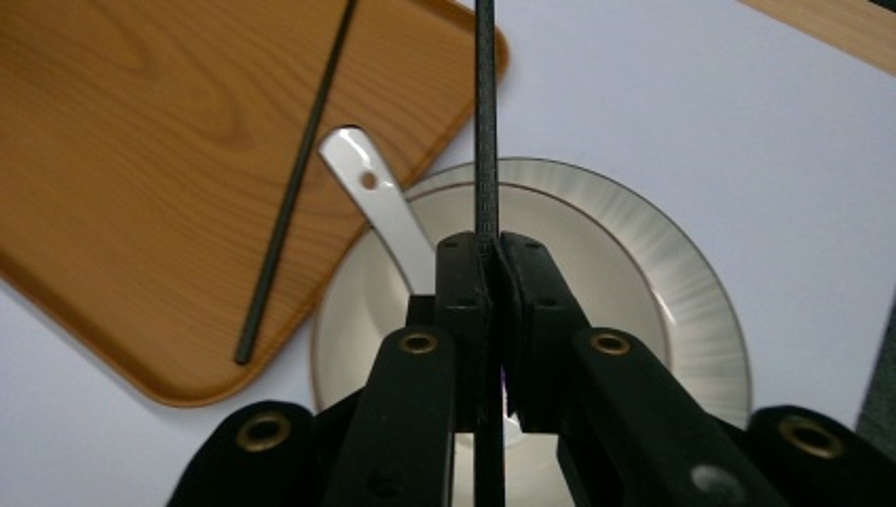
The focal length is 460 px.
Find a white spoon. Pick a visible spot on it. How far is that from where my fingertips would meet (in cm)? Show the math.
Where the fingertips would meet: at (483, 280), depth ≈ 11.2 cm
White spoon: at (349, 153), depth ≈ 15.3 cm
Forward = object depth - fingertip depth = 15.3 - 11.2 = 4.1 cm
Right of the fingertips ≈ -4.1 cm
Down from the fingertips ≈ -4.0 cm
Distance = √(forward² + right² + down²) = √(4.1² + (-4.1)² + (-4.0)²) = 7.0 cm
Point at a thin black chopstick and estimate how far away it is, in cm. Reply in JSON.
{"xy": [282, 227], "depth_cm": 23.1}
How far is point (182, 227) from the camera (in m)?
0.230
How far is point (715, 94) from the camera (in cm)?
28.2
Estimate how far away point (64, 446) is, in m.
0.194
